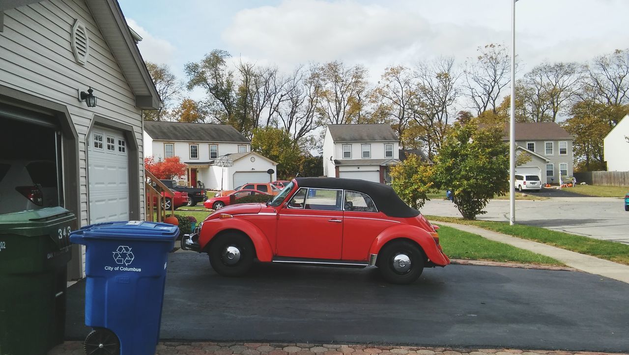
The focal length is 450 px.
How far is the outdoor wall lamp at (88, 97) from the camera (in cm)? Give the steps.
Endpoints: (89, 86), (89, 107)
Physical size ≈ 32.7 cm
Apparent size = 107 - 86 = 21 px
Distance from the camera = focal length * physical size / apparent size = 450 * 32.7 / 21 = 700.7 cm
